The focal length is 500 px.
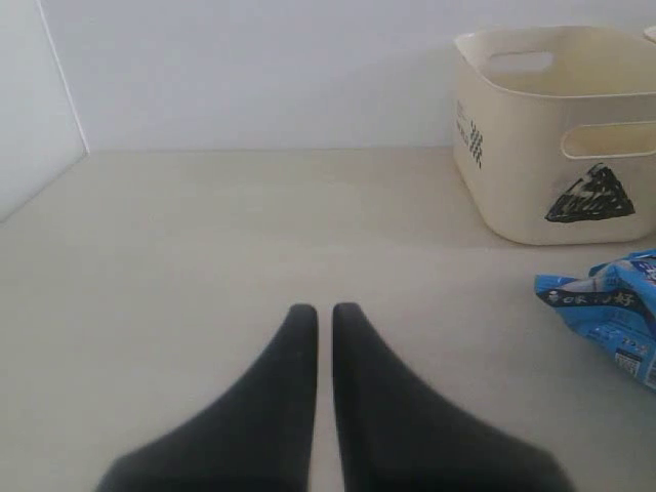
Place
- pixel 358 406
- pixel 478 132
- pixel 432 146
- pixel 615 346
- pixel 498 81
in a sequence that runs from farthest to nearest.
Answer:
1. pixel 432 146
2. pixel 498 81
3. pixel 478 132
4. pixel 615 346
5. pixel 358 406

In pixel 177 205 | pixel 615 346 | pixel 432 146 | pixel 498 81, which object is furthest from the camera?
pixel 432 146

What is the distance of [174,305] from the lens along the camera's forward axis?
413 mm

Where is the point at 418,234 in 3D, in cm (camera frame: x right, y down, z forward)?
(8.9, 1.0, 48.3)

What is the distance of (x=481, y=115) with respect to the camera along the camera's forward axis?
1.449 ft

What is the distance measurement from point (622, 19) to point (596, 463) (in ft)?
1.59

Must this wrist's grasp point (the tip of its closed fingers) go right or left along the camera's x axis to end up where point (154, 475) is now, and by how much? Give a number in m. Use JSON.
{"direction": "left", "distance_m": 0.019}

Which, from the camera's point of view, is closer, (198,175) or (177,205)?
(177,205)

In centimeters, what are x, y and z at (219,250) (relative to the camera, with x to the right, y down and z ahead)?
(-10.0, 2.6, 47.9)

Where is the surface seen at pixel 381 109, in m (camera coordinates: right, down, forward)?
(0.071, -0.144, 0.638)

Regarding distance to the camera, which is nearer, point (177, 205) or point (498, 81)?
point (177, 205)

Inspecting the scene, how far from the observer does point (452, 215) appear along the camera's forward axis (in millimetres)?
509

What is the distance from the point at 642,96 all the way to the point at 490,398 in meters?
0.23

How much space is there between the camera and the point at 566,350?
349 millimetres

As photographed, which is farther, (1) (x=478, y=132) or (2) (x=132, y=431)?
(1) (x=478, y=132)

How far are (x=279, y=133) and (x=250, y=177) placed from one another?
0.292ft

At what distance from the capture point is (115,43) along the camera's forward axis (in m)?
0.62

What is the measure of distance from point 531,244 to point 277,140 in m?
0.36

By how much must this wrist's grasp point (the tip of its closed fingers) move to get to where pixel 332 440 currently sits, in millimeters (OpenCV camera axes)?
(3, 96, 180)

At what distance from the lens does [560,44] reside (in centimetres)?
57.2

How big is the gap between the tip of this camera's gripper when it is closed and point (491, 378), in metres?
0.25

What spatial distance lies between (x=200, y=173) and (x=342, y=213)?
210mm

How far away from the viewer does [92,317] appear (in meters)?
0.41

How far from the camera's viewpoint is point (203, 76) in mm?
636

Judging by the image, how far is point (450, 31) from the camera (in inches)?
22.85

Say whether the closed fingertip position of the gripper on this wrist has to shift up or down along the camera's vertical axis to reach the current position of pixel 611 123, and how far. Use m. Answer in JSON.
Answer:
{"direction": "up", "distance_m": 0.104}

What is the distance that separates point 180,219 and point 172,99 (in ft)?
0.67
